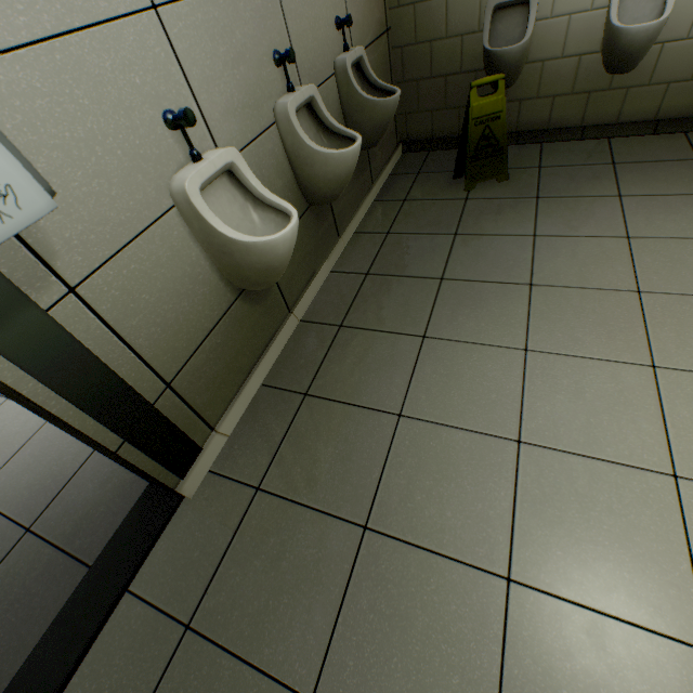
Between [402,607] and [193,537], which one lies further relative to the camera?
[193,537]

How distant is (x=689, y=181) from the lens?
2318 mm

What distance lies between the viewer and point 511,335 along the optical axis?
70.1 inches

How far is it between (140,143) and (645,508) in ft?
6.86

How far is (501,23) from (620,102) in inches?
44.5

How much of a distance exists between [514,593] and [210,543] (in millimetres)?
1126

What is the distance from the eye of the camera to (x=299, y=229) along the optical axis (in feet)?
6.80

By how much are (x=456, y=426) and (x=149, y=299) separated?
1.32 m

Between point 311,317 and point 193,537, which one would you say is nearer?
point 193,537

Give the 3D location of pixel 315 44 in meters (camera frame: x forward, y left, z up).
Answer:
(1.96, 0.17, 1.71)

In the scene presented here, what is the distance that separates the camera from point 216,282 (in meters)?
1.53

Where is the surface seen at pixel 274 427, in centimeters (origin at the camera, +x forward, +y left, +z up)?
(170, 35, -40)

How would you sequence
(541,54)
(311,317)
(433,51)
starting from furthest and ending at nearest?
(433,51), (541,54), (311,317)

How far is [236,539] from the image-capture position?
4.56ft

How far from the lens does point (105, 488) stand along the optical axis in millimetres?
1668

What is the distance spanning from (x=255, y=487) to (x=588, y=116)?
3.75 metres

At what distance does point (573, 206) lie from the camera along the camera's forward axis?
94.4 inches

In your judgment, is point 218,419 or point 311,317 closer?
point 218,419

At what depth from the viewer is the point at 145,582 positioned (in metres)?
1.35

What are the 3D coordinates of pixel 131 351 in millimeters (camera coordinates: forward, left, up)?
(1211, 751, -17)

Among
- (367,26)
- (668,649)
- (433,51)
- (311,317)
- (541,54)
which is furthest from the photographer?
(433,51)

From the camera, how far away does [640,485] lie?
123 cm

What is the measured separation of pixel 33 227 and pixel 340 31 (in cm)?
224
